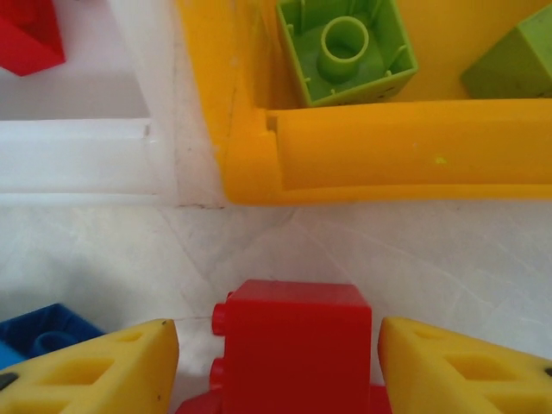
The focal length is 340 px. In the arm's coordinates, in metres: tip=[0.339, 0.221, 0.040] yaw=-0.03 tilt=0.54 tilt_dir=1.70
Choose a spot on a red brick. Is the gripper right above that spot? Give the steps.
Red brick: pixel (294, 333)
Where the gripper would land: (277, 335)
Gap right in the image ≈ 0.005 m
Gap up in the image ≈ 0.002 m
Image right, in the arm's axes = (cos(yaw), sin(yaw)) = (cos(-0.03), sin(-0.03)) = (1.000, -0.030)
Image up, in the arm's axes = (-sin(yaw), cos(yaw)) = (0.030, 1.000)
Move = gap right × image right + gap up × image up = 0.005 × (1.000, -0.030) + 0.002 × (0.030, 1.000) = (0.005, 0.002) m
Target = tip + move = (0.339, 0.221) + (0.005, 0.002) = (0.344, 0.223) m
Length of the move = √(0.005² + 0.002²) = 0.005 m
Lined up (within 0.02 m)? 0.005 < 0.02, so yes
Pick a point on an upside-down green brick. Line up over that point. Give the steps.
Upside-down green brick: pixel (345, 47)
Where the gripper would land: (277, 335)
Gap right in the image ≈ 0.021 m
Gap up in the image ≈ 0.086 m
Image right, in the arm's axes = (cos(yaw), sin(yaw)) = (cos(-0.03), sin(-0.03)) = (1.000, -0.030)
Image up, in the arm's axes = (-sin(yaw), cos(yaw)) = (0.030, 1.000)
Move = gap right × image right + gap up × image up = 0.021 × (1.000, -0.030) + 0.086 × (0.030, 1.000) = (0.024, 0.085) m
Target = tip + move = (0.339, 0.221) + (0.024, 0.085) = (0.363, 0.306) m
Length of the move = √(0.024² + 0.085²) = 0.088 m
Already lined up (within 0.02 m)? 0.088 ≥ 0.02, so no
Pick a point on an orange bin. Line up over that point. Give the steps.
Orange bin: pixel (387, 147)
Where the gripper would land: (277, 335)
Gap right in the image ≈ 0.027 m
Gap up in the image ≈ 0.047 m
Image right, in the arm's axes = (cos(yaw), sin(yaw)) = (cos(-0.03), sin(-0.03)) = (1.000, -0.030)
Image up, in the arm's axes = (-sin(yaw), cos(yaw)) = (0.030, 1.000)
Move = gap right × image right + gap up × image up = 0.027 × (1.000, -0.030) + 0.047 × (0.030, 1.000) = (0.028, 0.046) m
Target = tip + move = (0.339, 0.221) + (0.028, 0.046) = (0.367, 0.267) m
Length of the move = √(0.028² + 0.046²) = 0.054 m
Already lined up (within 0.02 m)? 0.054 ≥ 0.02, so no
